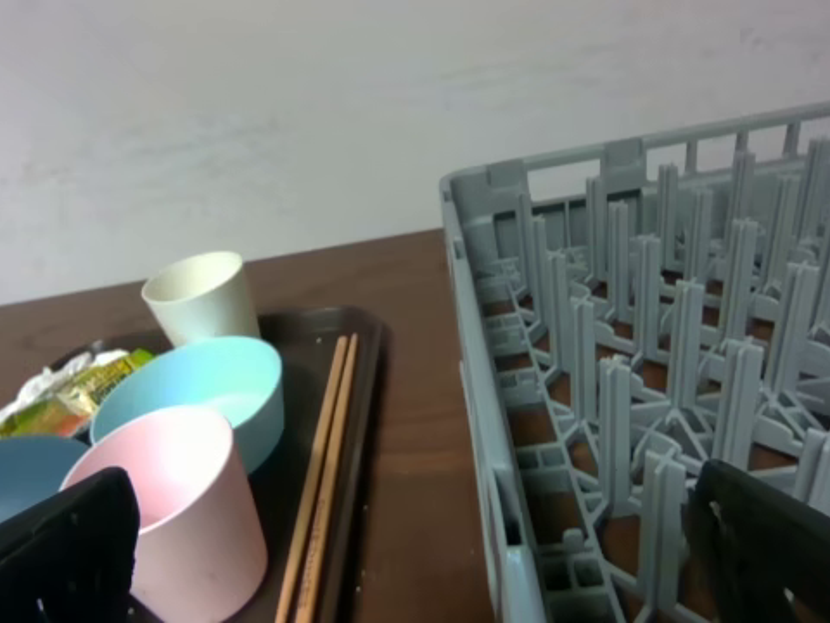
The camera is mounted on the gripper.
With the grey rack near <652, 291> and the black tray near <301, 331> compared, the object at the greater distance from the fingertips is the black tray.
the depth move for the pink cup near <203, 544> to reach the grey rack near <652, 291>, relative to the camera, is farther
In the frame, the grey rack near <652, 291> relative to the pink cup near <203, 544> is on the right.
